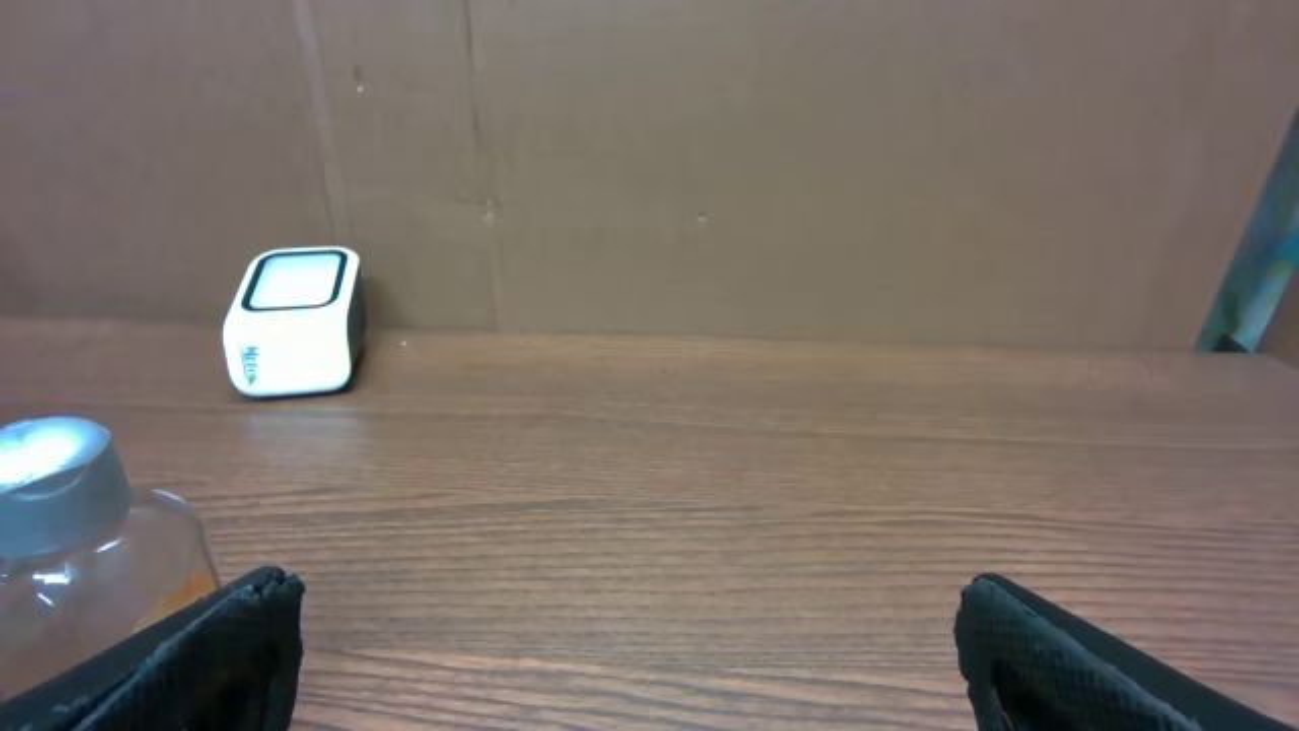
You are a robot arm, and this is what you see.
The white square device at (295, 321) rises 8.6 cm from the table.
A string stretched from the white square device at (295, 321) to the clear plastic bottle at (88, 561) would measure 35.6 cm.
